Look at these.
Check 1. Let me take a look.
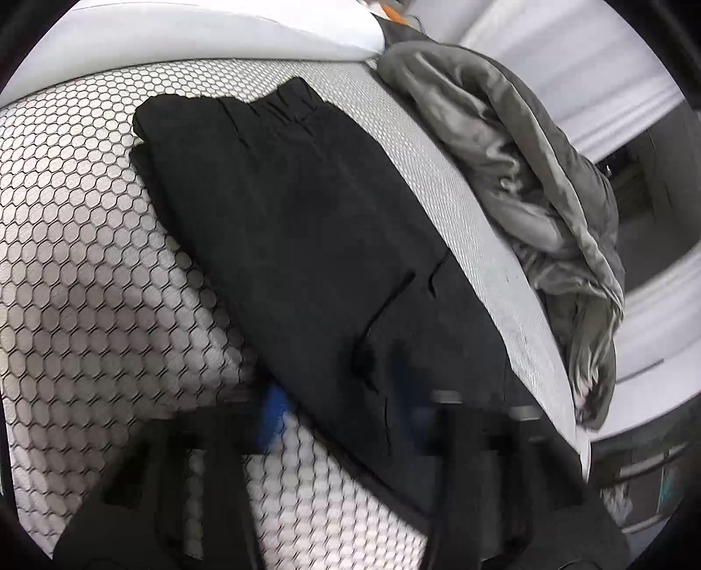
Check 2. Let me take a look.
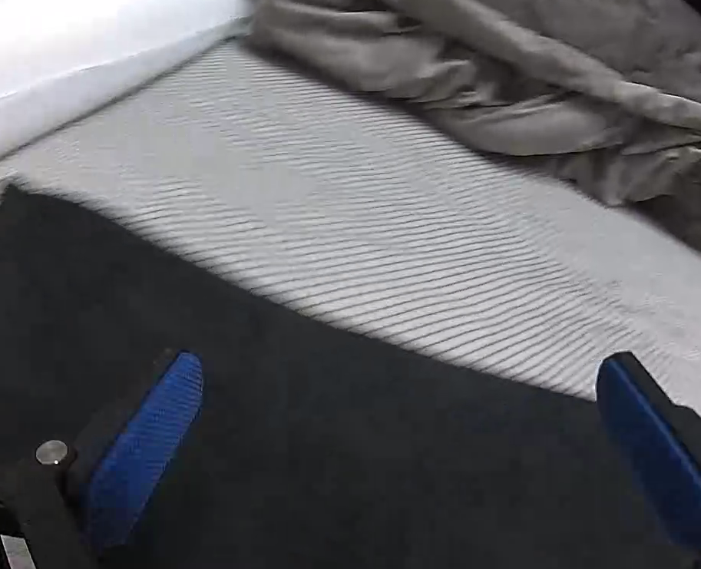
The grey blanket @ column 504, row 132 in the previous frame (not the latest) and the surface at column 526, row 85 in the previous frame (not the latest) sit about 11.7 cm from each other.
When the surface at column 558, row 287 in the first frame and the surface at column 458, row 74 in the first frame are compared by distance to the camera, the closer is the surface at column 458, row 74 in the first frame.
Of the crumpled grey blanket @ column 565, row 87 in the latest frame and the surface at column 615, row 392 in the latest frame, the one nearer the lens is the surface at column 615, row 392 in the latest frame.
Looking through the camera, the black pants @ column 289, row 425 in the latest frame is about 27.7 cm away.
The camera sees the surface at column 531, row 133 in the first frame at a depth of 31.7 cm.
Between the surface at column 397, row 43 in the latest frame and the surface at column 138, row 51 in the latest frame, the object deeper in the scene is the surface at column 397, row 43 in the latest frame.
